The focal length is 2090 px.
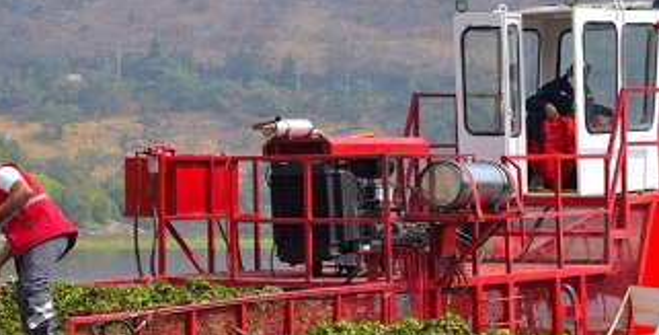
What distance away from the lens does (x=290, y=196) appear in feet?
60.9

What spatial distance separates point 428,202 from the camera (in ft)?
58.2

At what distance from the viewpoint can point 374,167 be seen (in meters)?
18.6

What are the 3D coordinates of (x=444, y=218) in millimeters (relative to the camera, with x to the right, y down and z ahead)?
(968, 433, 17602)

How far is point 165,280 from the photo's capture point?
17850mm

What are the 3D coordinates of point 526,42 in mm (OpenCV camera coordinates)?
(1928, -1225, 20537)

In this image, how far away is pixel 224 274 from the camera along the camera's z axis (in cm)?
1912

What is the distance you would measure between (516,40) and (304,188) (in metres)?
3.37

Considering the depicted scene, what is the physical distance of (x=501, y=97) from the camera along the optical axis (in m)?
20.3

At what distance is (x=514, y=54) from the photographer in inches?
799

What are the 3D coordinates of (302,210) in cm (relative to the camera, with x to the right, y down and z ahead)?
(-24, 38, 1851)

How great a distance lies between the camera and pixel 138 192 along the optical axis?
19.0 m

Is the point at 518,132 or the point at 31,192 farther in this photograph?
the point at 518,132

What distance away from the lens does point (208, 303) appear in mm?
15427

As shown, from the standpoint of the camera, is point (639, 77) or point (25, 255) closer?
point (25, 255)

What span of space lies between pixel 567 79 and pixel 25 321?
6.76 meters

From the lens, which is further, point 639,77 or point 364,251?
point 639,77

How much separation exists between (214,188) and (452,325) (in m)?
5.34

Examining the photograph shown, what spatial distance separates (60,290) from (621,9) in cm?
664

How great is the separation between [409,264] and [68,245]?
3232 mm

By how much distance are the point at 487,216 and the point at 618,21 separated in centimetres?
381
